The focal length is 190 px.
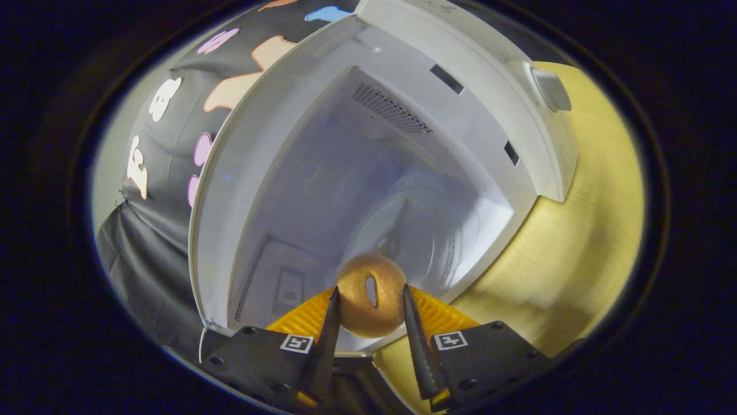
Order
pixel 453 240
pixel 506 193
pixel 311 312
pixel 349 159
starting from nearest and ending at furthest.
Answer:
pixel 311 312, pixel 506 193, pixel 453 240, pixel 349 159

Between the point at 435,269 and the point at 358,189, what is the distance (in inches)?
7.97

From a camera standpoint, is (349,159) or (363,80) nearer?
(363,80)

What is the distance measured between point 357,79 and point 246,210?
9.4cm

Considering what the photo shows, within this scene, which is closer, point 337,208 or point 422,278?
point 422,278

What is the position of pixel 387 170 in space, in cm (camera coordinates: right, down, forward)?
(3.0, -7.9, 31.6)

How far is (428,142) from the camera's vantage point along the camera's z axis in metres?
0.126

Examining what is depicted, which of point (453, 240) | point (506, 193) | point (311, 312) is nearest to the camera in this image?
point (311, 312)

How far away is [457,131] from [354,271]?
0.128 m

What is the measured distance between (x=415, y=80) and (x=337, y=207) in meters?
0.271

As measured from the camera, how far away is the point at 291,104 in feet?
0.202

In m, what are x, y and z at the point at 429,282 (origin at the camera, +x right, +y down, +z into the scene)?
(0.060, 0.083, 0.168)

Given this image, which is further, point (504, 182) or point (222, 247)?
point (504, 182)

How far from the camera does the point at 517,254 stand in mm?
141

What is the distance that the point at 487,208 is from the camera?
157 millimetres

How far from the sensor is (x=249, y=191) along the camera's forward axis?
73 mm

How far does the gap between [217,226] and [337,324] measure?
0.103 meters

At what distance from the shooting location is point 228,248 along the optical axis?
0.080m

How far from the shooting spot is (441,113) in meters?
0.080

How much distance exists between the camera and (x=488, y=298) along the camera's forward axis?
0.143 m

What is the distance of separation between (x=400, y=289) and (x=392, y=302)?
1.4cm

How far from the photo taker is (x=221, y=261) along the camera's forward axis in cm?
8.1

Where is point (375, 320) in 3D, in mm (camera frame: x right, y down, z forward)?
(4, 85, 106)
